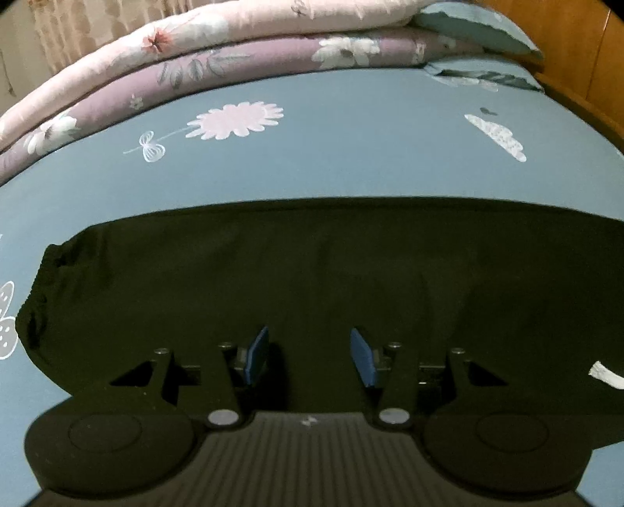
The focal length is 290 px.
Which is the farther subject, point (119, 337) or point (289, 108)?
point (289, 108)

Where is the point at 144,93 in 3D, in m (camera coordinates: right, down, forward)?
(-0.360, -0.371, 0.484)

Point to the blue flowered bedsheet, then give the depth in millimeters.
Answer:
(351,156), 299 millimeters

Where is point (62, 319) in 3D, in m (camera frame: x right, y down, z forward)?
(-0.208, 0.048, 0.177)

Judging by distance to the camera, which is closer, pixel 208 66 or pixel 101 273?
pixel 101 273

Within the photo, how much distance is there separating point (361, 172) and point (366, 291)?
144 millimetres

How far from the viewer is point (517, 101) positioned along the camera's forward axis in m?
0.468

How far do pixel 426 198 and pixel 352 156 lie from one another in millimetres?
100

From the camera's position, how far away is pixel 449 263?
19.6cm

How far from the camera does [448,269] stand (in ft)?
0.635

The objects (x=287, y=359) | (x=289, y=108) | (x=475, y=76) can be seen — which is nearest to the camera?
(x=287, y=359)

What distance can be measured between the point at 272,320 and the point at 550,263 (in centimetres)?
23.4

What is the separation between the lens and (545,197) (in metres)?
0.249

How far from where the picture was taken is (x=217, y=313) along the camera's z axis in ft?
0.604

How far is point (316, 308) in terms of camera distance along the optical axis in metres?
0.183

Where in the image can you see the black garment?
[312, 273]

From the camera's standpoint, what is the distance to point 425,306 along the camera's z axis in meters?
0.178

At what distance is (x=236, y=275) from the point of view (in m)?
0.202

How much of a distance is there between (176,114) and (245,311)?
0.441 m
